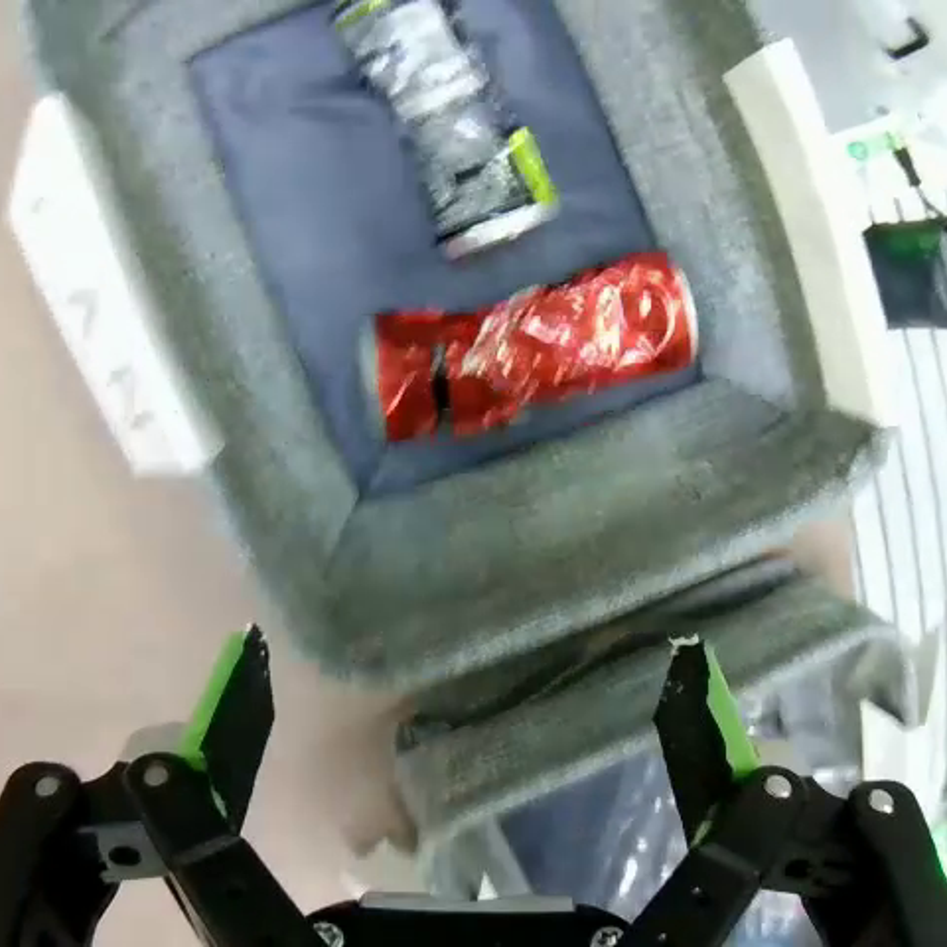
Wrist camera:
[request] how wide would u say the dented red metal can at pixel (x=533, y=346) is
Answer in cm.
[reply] Approximately 4.2 cm
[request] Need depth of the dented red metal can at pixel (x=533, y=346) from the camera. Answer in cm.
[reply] Approximately 25.6 cm
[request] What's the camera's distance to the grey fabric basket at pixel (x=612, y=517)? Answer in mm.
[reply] Approximately 277 mm
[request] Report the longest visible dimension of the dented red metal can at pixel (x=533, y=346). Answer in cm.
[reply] Approximately 12.2 cm
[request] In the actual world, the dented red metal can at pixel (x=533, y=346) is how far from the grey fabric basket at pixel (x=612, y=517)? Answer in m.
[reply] Approximately 0.076 m
